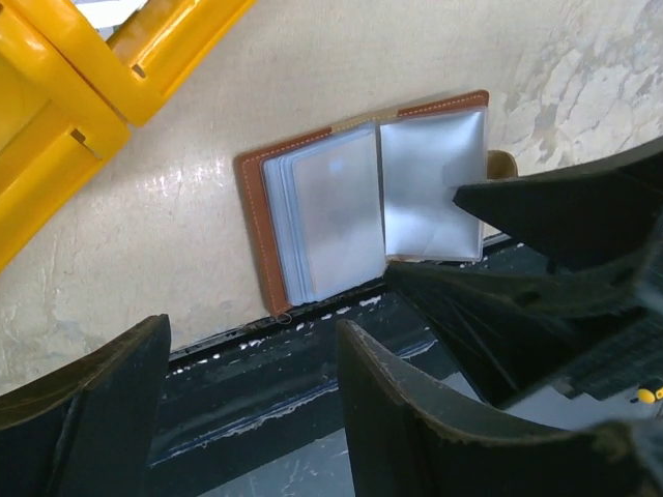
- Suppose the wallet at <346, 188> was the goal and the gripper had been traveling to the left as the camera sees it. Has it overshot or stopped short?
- Overshot.
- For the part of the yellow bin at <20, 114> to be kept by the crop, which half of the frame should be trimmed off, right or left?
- Right.
